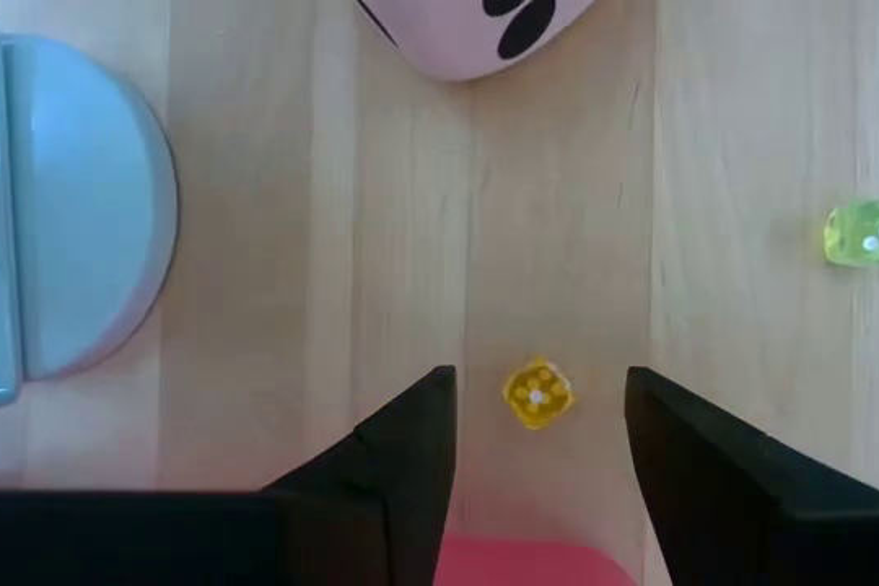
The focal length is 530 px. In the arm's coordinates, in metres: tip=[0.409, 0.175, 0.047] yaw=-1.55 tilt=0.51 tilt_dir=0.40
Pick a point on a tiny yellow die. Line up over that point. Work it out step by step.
Tiny yellow die: at (534, 393)
Going straight down, the gripper lands at: (546, 386)
Gap right in the picture ≈ -0.003 m
Gap up in the picture ≈ -0.001 m
Picture right, in the arm's axes = (cos(yaw), sin(yaw)) = (cos(-1.55), sin(-1.55)) = (0.021, -1.000)
Picture up, in the arm's axes = (-sin(yaw), cos(yaw)) = (1.000, 0.021)
Move = gap right * picture right + gap up * picture up = -0.003 * (0.021, -1.000) + (-0.001) * (1.000, 0.021) = (-0.001, 0.003) m
Target = tip + move = (0.409, 0.175) + (-0.001, 0.003) = (0.408, 0.178) m
Length of the move = sqrt((-0.001)^2 + 0.003^2) = 0.003 m
Lined up already (within 0.02 m)? 0.003 < 0.02, so yes
